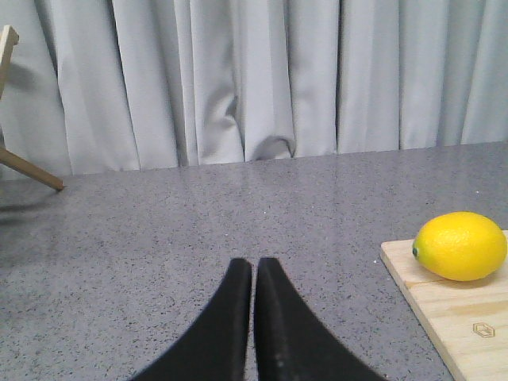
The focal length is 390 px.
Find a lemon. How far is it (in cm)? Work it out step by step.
Pixel: (459, 245)
Edges: (445, 278), (477, 213)
Apparent size = sqrt((477 - 445)^2 + (278 - 213)^2) = 72 px
True size: about 6.9 cm
Depth = focal length * true size / apparent size = 390 * 6.9 / 72 = 37.4 cm
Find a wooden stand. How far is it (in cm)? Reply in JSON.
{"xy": [16, 159], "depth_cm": 57.3}
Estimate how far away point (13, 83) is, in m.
0.660
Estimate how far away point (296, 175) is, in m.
0.681
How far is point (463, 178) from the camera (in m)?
0.634
